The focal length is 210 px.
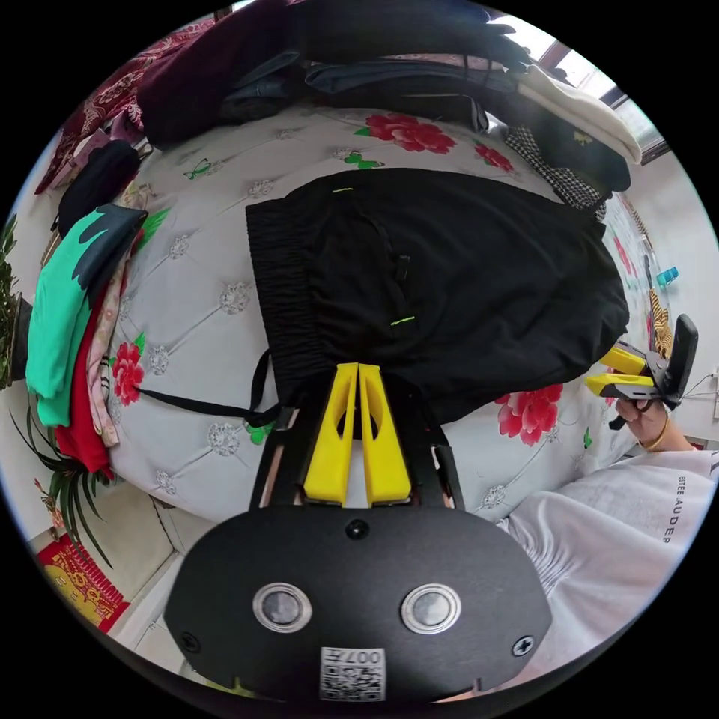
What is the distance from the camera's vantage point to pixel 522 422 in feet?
0.710

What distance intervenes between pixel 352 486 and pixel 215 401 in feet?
0.551

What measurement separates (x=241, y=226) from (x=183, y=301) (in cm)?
11.3

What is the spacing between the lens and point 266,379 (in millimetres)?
196

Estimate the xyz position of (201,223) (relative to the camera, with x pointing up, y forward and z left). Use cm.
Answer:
(18.8, 19.1, 21.3)

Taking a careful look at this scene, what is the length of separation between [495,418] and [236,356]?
295 millimetres

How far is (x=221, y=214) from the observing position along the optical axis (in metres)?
0.194

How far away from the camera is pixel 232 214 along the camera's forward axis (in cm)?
19.6

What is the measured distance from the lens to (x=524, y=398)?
22.1cm

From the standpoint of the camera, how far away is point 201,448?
0.598ft

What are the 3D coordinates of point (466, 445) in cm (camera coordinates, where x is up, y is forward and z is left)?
(-8.8, 20.8, -11.6)

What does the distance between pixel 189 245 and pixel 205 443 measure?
24.5 centimetres

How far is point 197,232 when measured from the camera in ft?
0.625

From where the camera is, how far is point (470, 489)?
20.5 centimetres

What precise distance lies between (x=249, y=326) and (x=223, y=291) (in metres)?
0.055

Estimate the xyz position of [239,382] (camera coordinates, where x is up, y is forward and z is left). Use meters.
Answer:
(-0.017, 0.193, 0.124)

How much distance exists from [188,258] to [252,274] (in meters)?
0.105

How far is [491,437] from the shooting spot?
211 mm
